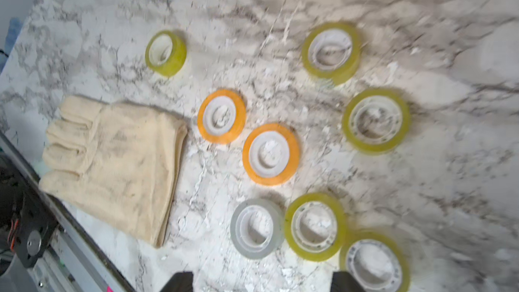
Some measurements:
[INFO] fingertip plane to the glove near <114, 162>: 8 in
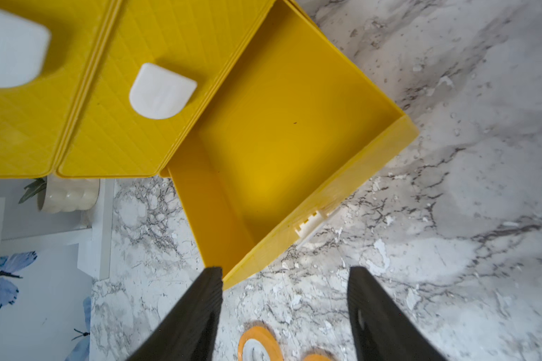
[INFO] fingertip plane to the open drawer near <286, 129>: 6 in
